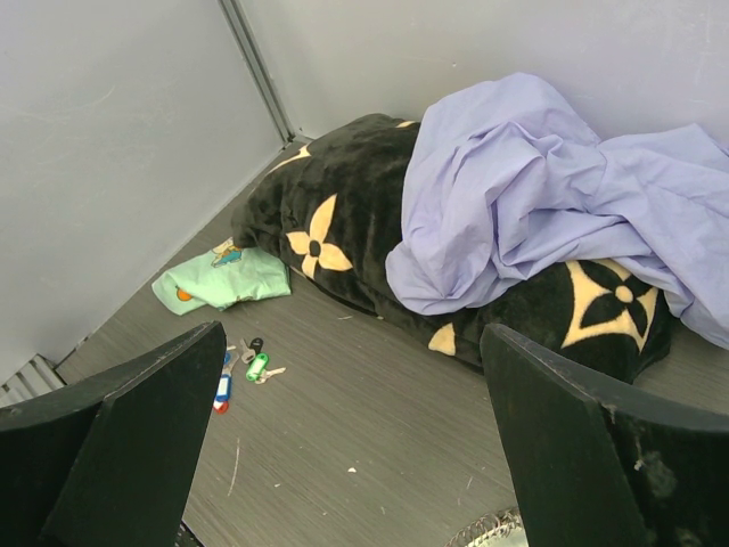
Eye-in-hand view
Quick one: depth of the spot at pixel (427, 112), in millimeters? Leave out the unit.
595
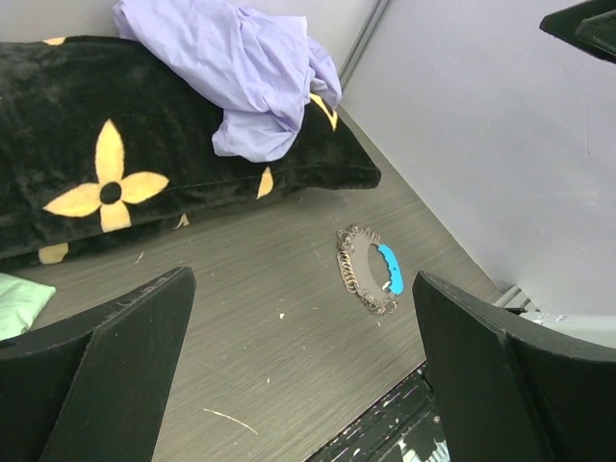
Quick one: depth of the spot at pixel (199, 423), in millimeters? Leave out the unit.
485
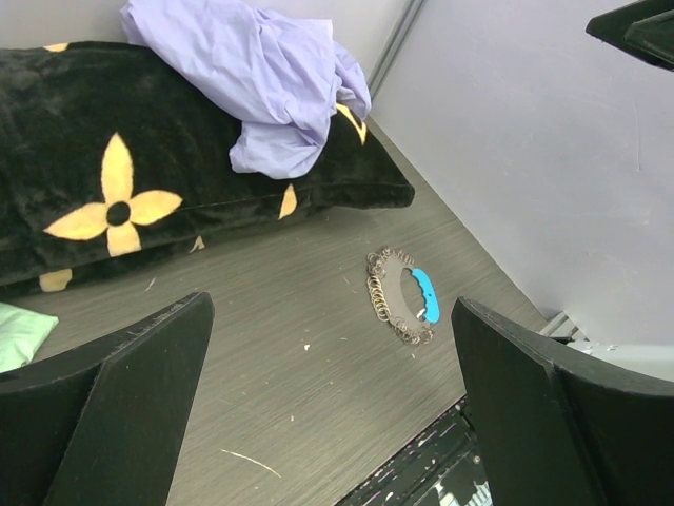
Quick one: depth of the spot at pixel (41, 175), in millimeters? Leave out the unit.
421
